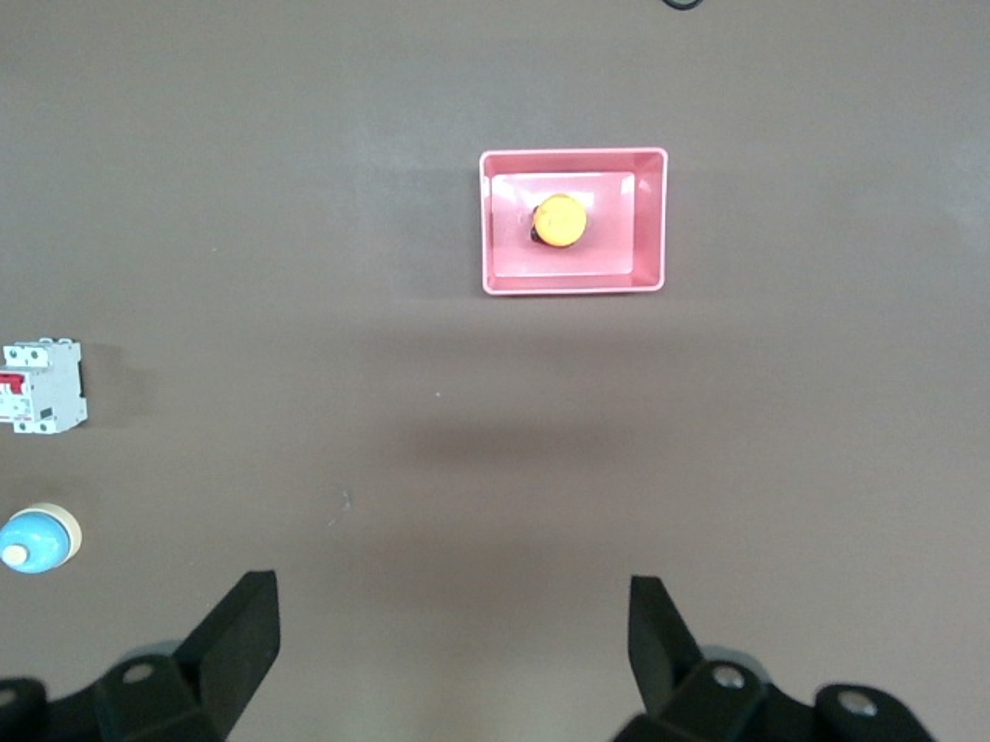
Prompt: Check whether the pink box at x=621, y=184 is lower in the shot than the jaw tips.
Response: no

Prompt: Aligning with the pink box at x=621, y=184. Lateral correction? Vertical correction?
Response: right 12.1cm, then up 18.2cm

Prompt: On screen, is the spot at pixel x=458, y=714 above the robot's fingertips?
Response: no

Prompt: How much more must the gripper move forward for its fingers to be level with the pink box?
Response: approx. 38.2cm

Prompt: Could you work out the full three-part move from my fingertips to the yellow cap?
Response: right 5.9cm, then up 14.3cm, then forward 30.4cm

